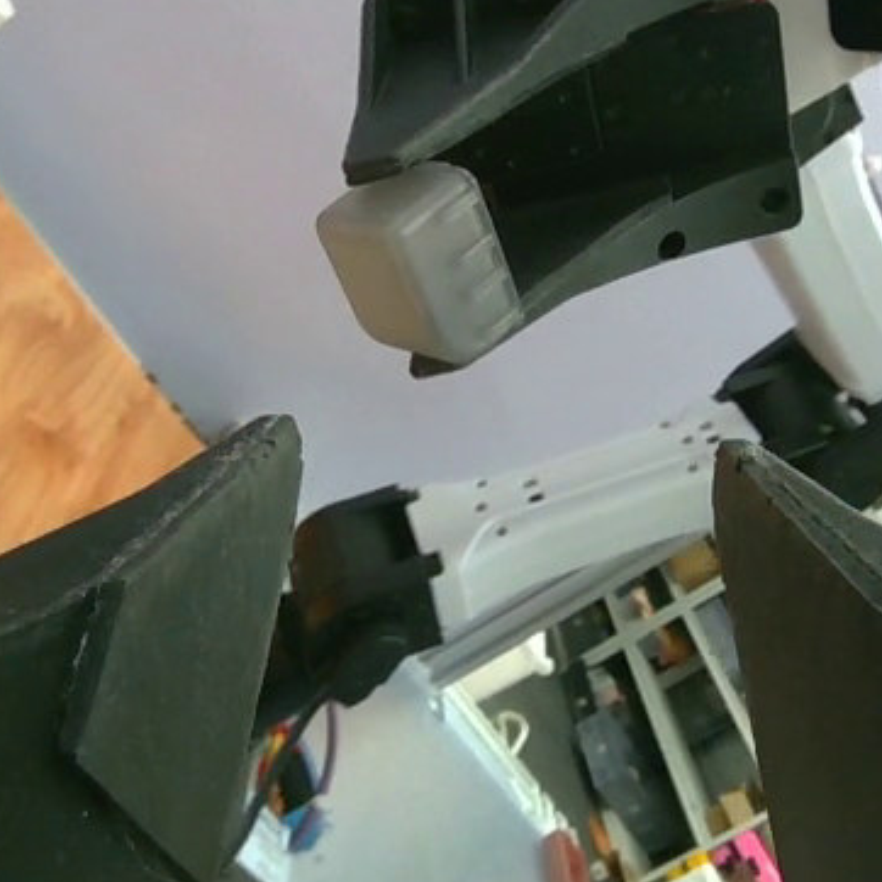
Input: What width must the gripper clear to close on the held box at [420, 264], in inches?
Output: 1.3 inches.
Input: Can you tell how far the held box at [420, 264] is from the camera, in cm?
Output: 18.2 centimetres.
